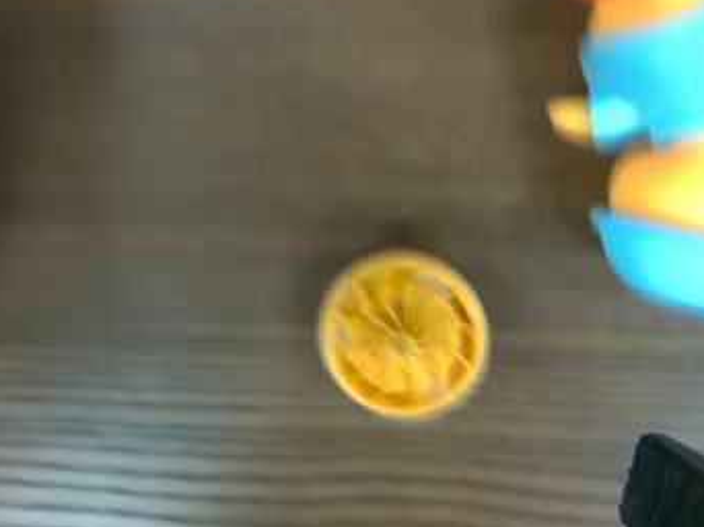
How far are the fingers' ends from the yellow round slice at pixel 404,322? Measure in cm.
roughly 11 centimeters
